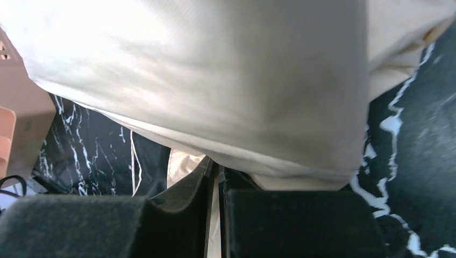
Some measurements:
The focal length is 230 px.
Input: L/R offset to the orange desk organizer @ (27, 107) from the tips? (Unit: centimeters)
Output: Maybe 23.6 cm to the left.
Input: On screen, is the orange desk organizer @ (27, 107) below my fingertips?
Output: No.
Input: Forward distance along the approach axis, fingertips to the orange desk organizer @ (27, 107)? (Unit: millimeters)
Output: About 124 mm.
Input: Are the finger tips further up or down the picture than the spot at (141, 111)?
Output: In the picture, the finger tips appear further down.
